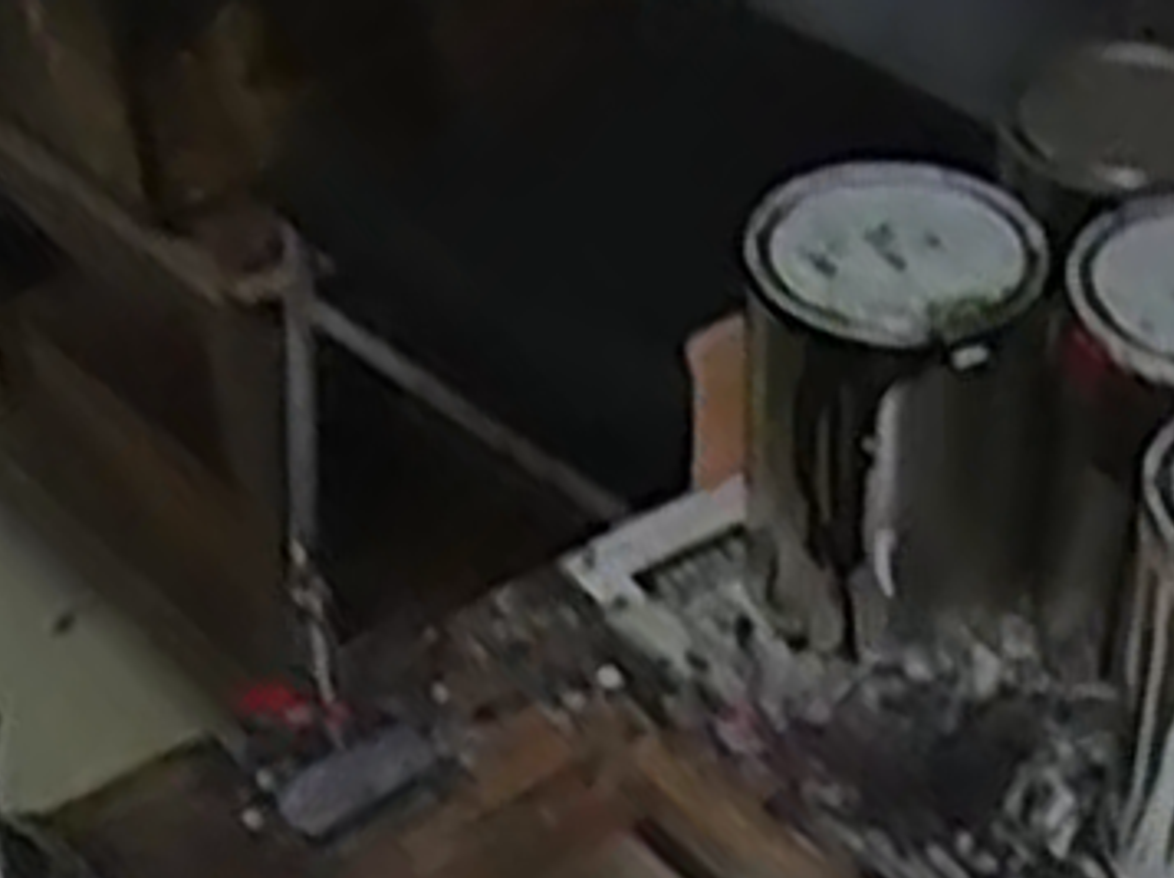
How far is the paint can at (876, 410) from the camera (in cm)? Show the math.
Endpoints: (854, 160), (854, 657)
Physical size ~ 18.5 cm
Size in the image = 657 - 160 = 497 px
Focal length ~ 2380 px
Distance = focal length * physical size / size in the image = 2380 * 18.5 / 497 = 88.6 cm
